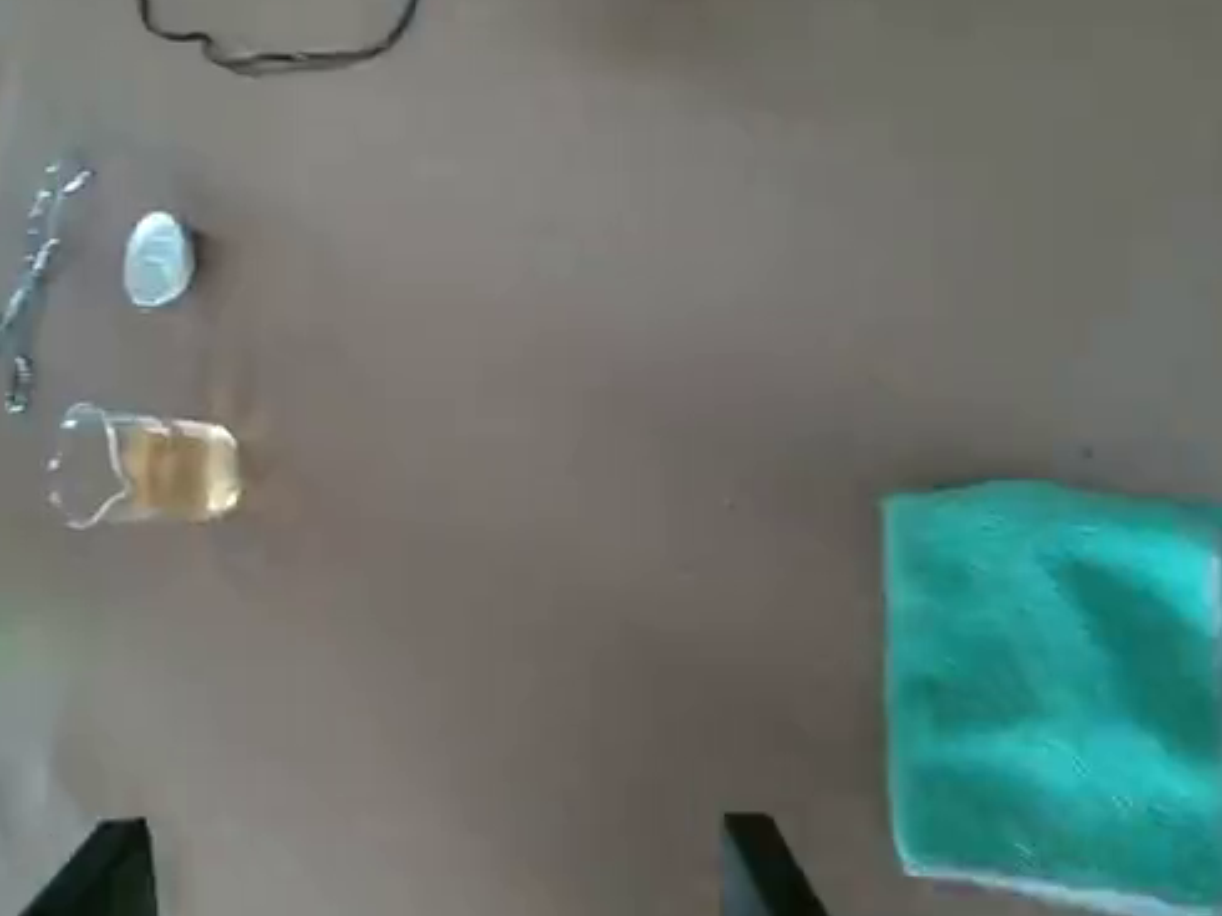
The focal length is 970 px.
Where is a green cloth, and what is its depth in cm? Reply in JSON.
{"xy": [1073, 658], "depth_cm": 33.2}
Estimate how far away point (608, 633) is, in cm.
47.0
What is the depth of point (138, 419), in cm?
61.4
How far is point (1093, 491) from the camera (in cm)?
34.4
